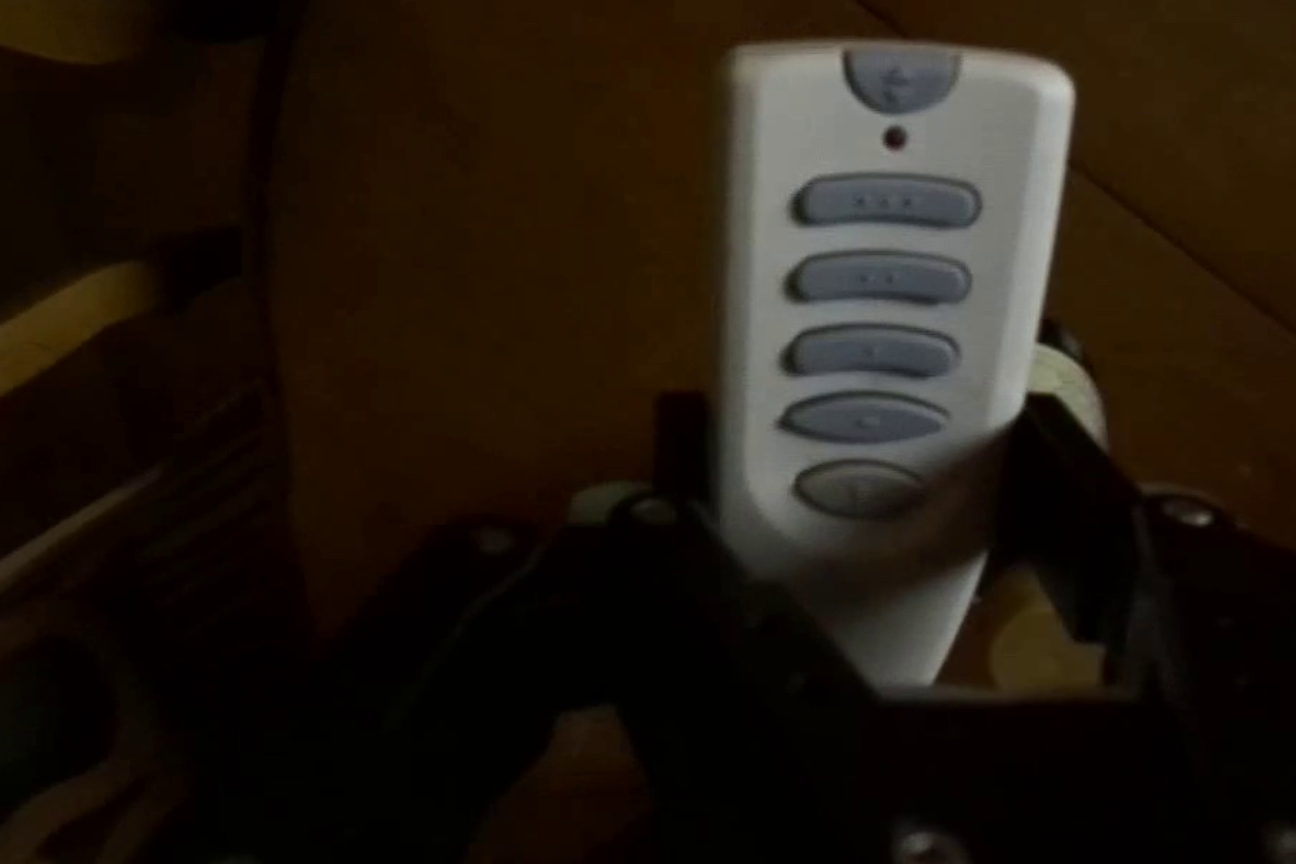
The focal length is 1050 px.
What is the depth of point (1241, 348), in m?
0.424
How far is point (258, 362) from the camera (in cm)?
56.4
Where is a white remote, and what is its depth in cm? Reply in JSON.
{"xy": [896, 137], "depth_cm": 13.6}
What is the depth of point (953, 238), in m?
0.141
